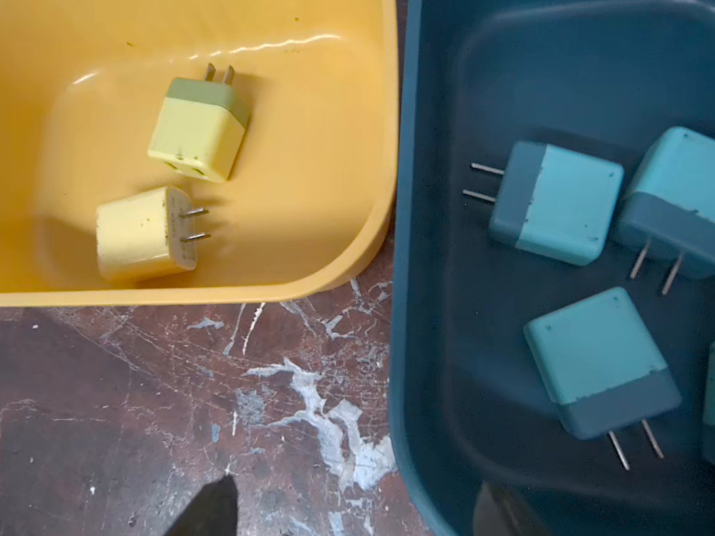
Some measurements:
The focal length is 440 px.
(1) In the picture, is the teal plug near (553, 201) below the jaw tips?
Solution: no
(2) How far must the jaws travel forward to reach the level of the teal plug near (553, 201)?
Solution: 11.3 cm
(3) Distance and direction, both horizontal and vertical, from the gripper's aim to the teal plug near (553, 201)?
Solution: right 8.3 cm, then up 2.1 cm
